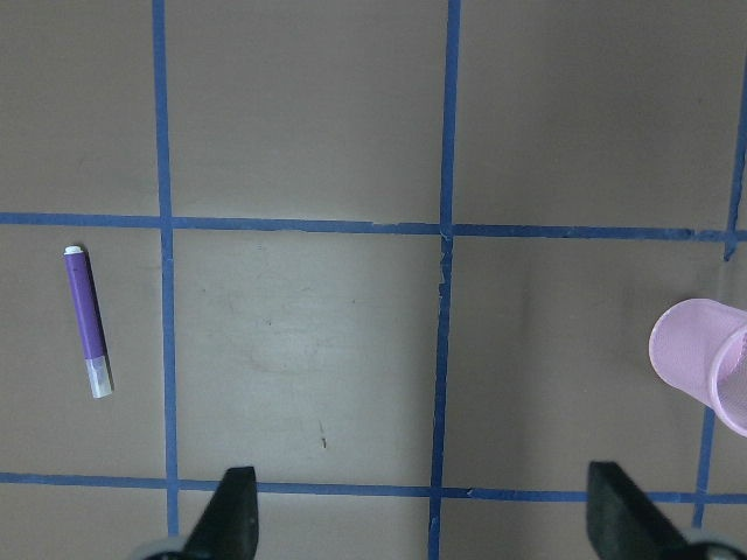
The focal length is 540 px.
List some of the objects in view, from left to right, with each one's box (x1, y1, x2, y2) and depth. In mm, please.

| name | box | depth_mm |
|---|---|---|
| purple marker | [64, 246, 112, 398] | 463 |
| pink cup | [649, 299, 747, 436] | 395 |

